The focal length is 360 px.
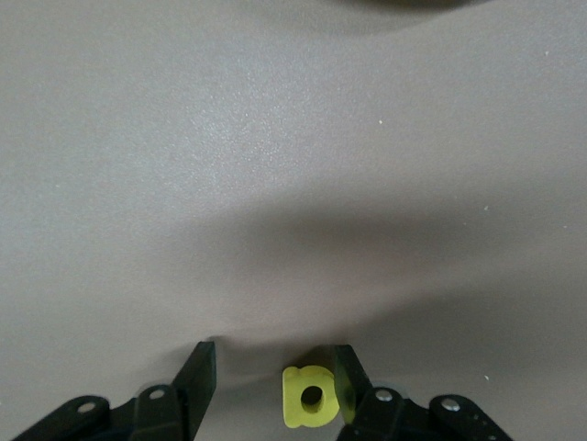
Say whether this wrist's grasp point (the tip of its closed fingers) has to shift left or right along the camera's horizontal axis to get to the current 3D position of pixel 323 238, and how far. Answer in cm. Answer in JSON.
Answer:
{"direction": "right", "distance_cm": 2.2}

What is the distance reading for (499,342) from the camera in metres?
0.155

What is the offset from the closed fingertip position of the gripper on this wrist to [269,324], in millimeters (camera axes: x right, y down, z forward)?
(-2, -18, -7)

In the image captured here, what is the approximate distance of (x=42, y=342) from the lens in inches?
6.34

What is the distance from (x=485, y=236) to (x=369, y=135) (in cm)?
6.6

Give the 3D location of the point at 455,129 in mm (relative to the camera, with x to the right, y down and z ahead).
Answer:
(65, -39, 145)

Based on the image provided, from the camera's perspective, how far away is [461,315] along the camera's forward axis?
0.154 m

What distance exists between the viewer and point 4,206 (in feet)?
0.506

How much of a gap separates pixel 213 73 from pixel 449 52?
9.6cm

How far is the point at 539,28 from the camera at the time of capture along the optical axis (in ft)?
0.459

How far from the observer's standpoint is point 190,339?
159mm

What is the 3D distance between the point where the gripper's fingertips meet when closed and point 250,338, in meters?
0.016

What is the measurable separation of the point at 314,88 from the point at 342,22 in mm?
28

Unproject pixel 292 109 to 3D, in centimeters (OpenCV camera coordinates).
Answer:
(-0.2, -4.7, 14.6)

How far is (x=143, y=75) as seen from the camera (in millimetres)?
146

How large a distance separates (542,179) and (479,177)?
0.026 metres

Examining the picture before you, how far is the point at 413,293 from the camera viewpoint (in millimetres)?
154

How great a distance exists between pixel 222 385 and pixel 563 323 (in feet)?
0.503

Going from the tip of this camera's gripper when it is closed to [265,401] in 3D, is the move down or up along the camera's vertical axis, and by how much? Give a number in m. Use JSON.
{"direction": "down", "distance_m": 0.018}

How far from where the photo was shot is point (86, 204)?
15.3cm

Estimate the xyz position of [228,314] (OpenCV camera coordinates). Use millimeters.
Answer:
(-30, 40, 157)

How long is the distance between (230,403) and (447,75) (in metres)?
0.170
